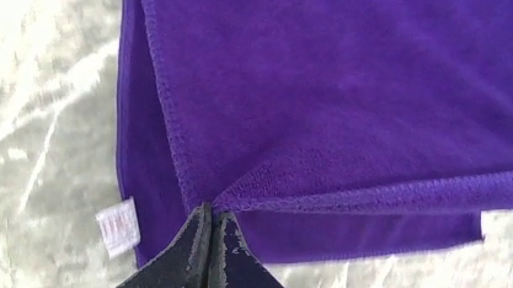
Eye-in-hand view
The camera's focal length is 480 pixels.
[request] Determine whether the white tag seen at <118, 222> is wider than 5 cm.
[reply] no
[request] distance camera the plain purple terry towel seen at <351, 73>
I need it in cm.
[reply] roughly 29.2 cm
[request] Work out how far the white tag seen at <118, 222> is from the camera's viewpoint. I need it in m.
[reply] roughly 0.275 m
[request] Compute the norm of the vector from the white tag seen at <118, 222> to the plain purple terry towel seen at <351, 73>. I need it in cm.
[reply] roughly 16.4 cm
